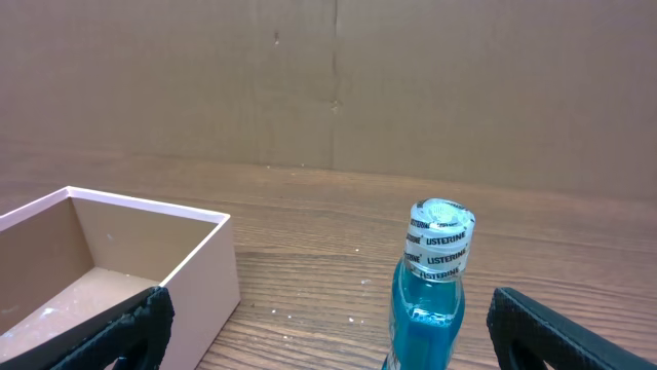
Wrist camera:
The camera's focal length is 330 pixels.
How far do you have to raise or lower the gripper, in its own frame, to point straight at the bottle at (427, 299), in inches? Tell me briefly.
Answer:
Go 1.9 inches down.
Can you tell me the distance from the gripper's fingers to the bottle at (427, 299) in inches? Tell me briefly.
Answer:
About 3.4 inches straight-line.
